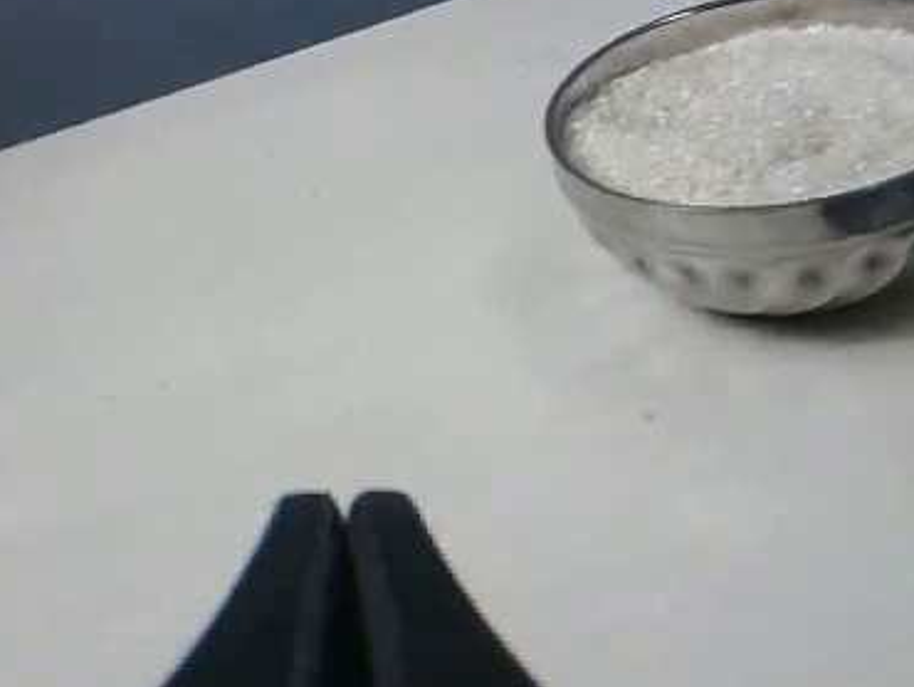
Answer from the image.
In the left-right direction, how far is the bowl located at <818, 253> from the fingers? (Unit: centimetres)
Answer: Right: 13 centimetres.
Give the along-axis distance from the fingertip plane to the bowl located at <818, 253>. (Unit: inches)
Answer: 8 inches.
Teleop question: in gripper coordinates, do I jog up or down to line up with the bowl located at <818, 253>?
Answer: Down.
